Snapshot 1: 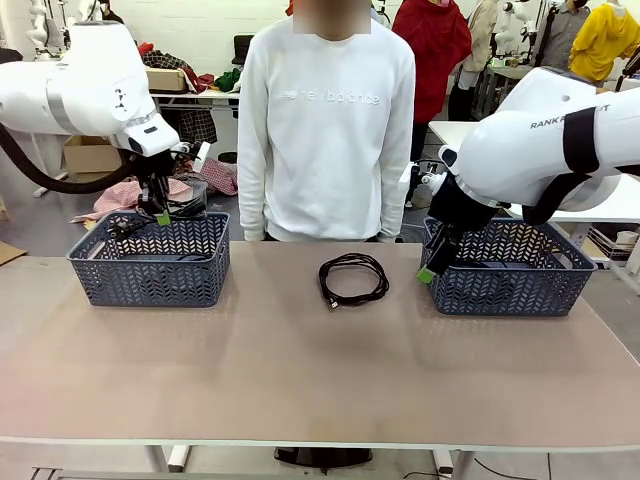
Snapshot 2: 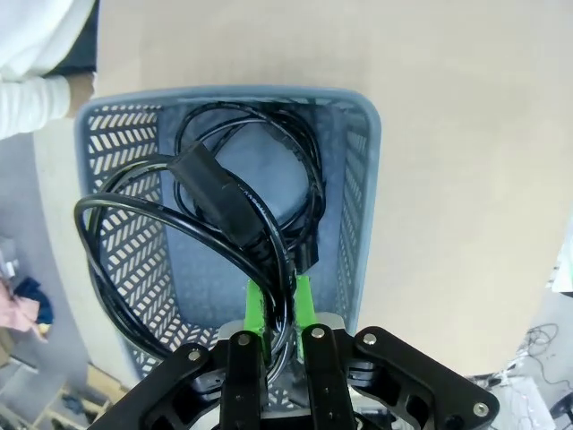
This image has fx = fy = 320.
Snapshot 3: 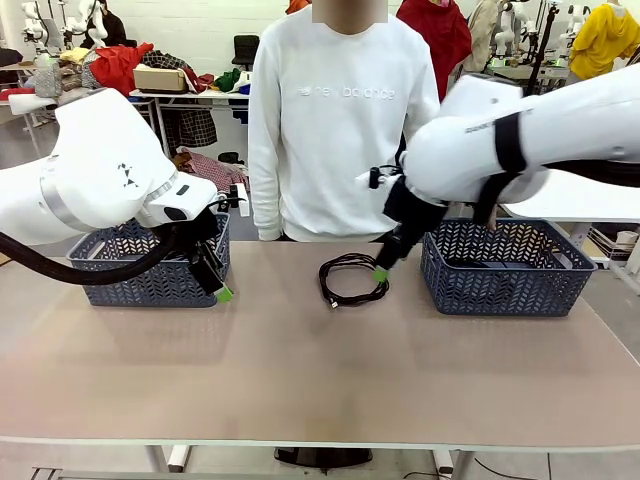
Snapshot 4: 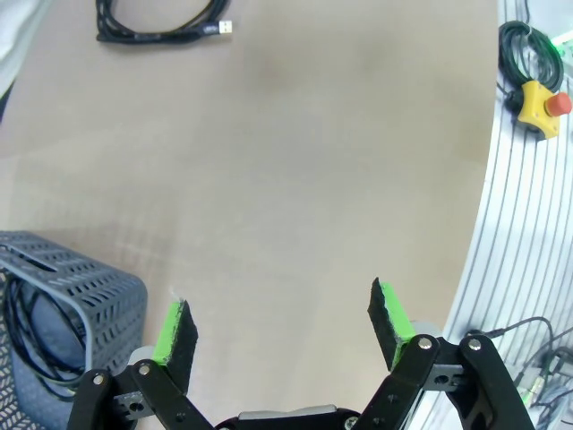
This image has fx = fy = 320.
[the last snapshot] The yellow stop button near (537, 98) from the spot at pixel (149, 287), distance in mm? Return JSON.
{"answer_mm": 617}
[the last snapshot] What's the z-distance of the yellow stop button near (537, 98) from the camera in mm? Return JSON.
{"answer_mm": 392}
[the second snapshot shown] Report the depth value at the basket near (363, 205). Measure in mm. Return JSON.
{"answer_mm": 210}
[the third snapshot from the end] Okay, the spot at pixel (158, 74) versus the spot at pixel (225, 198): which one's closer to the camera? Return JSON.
{"answer": "spot at pixel (225, 198)"}
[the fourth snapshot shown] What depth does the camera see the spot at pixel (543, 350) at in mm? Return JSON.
{"answer_mm": 449}
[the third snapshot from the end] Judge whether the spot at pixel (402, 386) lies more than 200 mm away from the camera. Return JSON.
{"answer": false}
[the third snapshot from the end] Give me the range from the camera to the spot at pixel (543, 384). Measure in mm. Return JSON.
{"answer_mm": 1541}
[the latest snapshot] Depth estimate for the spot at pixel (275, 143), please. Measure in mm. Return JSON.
{"answer_mm": 303}
